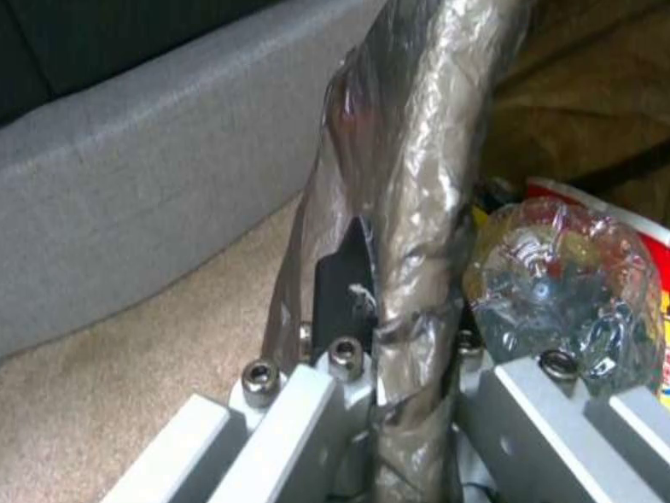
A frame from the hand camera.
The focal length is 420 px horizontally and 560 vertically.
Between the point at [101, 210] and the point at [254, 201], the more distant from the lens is the point at [254, 201].
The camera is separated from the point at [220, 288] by 480mm.
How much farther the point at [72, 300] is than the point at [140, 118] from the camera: 64mm.
